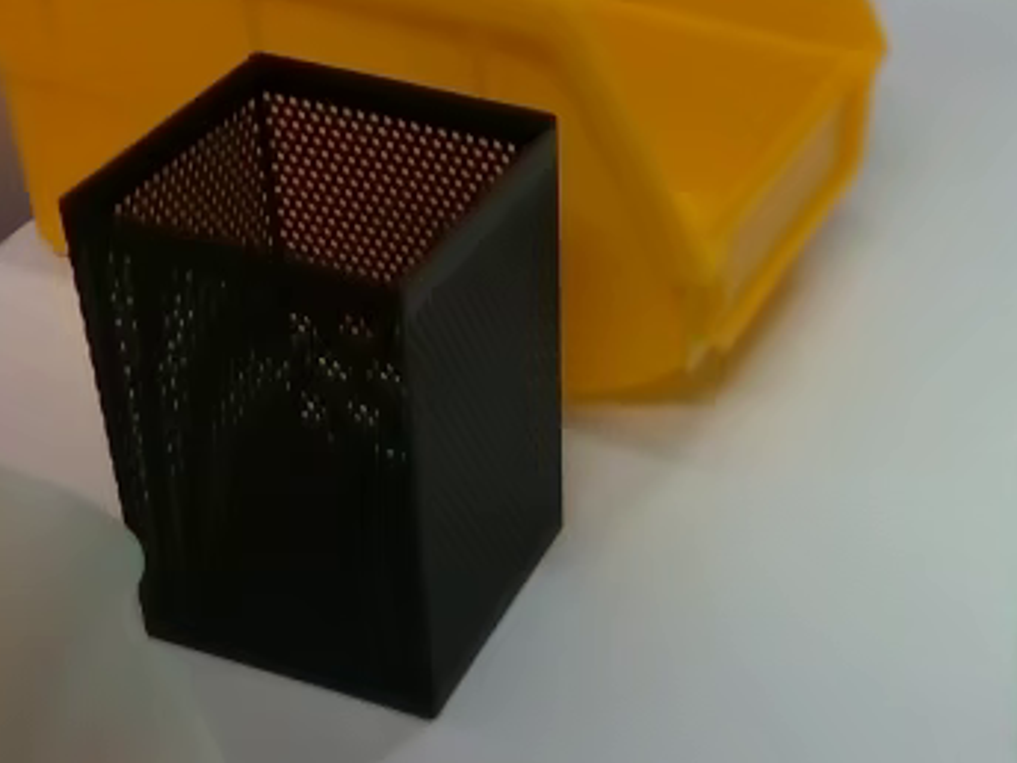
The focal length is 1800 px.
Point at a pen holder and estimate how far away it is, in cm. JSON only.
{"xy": [409, 371], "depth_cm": 32.5}
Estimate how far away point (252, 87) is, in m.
0.380
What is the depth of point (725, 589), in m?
0.413
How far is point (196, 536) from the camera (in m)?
0.367
